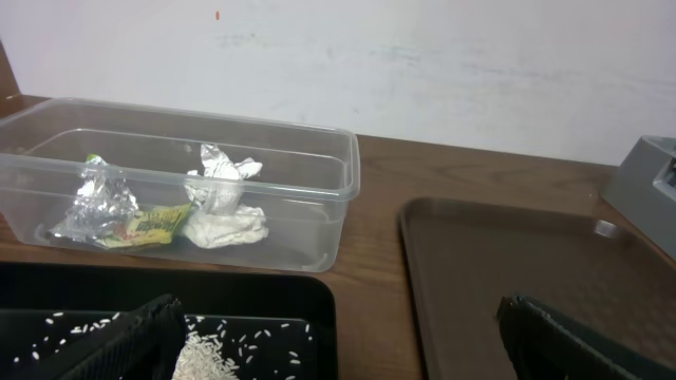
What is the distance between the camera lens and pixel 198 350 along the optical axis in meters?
0.243

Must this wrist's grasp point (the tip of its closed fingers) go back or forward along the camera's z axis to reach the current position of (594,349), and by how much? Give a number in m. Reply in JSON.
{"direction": "back", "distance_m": 0.032}

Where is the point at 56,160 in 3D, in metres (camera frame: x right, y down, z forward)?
(-0.215, -0.023, 0.256)

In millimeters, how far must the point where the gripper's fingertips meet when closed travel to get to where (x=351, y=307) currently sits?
213

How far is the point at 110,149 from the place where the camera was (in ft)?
1.249

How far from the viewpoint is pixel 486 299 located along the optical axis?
32.1 cm

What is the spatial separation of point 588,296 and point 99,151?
1.778ft

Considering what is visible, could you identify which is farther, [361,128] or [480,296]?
[361,128]

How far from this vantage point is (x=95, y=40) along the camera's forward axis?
546 mm

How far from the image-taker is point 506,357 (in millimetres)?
271

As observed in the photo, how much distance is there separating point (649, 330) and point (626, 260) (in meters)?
0.112

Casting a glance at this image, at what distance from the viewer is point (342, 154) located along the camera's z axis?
0.371m

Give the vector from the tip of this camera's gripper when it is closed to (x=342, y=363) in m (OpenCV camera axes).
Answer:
(0.003, 0.095, 0.158)

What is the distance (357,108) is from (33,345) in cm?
50.1

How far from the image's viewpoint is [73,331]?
244mm

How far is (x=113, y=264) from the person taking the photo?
0.303 meters

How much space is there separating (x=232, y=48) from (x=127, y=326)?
0.557 m

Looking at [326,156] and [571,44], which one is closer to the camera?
[326,156]

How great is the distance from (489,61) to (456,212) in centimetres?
28.0

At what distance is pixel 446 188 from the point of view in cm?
49.2

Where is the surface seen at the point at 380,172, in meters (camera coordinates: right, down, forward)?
(0.059, -0.027, 0.509)

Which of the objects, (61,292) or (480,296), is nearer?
(61,292)

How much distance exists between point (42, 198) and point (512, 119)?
2.121 ft

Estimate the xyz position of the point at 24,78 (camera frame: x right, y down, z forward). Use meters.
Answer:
(-0.539, -0.192, 0.580)

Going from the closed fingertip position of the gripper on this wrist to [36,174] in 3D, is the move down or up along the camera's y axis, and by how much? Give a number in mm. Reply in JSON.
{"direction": "up", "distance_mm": 46}

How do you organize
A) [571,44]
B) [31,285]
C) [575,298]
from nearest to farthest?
[31,285] < [575,298] < [571,44]

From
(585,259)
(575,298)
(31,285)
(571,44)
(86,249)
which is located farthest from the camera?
(571,44)
